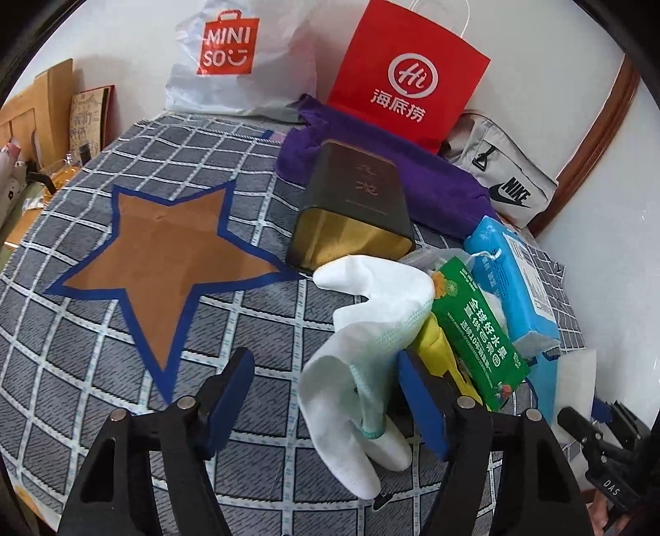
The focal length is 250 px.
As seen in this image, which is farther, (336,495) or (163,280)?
(163,280)

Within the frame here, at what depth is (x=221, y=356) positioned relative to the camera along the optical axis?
0.14 metres

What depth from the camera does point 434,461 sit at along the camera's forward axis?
137 mm

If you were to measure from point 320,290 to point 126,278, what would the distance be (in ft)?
0.47

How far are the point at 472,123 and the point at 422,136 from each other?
12.5cm

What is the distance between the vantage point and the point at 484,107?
39.7 centimetres

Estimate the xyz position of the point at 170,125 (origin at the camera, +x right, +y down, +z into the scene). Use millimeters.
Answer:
(-215, -221, 247)

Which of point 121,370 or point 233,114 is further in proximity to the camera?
point 233,114

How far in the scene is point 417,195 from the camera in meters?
0.26

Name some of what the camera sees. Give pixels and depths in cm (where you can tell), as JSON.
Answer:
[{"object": "red paper bag", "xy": [408, 74]}, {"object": "dark tin", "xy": [355, 210], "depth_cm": 15.3}, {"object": "yellow pouch", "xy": [437, 342], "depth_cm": 11.9}, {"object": "white glove", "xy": [359, 351], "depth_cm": 10.8}, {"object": "blue tissue pack", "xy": [512, 272], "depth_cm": 20.9}, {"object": "green packet", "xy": [474, 326], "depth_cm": 16.1}]

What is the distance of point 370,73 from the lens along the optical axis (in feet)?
0.98

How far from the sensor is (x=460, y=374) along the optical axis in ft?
0.40

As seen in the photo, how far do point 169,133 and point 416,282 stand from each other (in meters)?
0.34

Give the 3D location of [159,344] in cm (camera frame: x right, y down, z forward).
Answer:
(-9.9, 3.5, 12.4)

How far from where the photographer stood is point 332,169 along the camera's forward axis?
0.577 ft

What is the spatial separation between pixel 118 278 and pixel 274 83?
322 millimetres

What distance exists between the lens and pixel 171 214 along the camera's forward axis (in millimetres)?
177

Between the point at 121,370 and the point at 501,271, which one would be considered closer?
the point at 121,370
